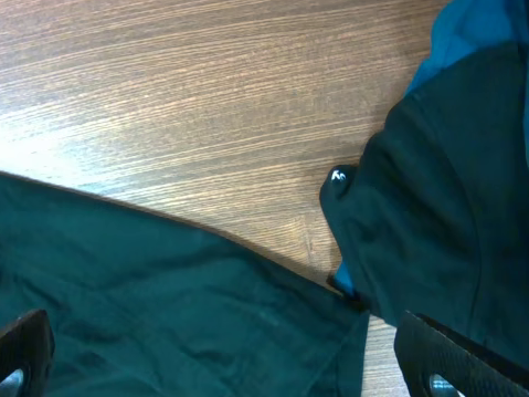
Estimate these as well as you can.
Input: quick one: does the black fabric at pixel [442, 240] move right or left to get to the cloth at pixel [184, 319]?
Output: Left
Input: Relative to the photo, should the cloth at pixel [184, 319] be pushed down or up so it arrives at the black fabric at pixel [442, 240]?
Output: Up
Input: Would the gripper fingertips overshoot the black fabric at pixel [442, 240] given a forward move of 10 inches? Return a boolean.
Output: True
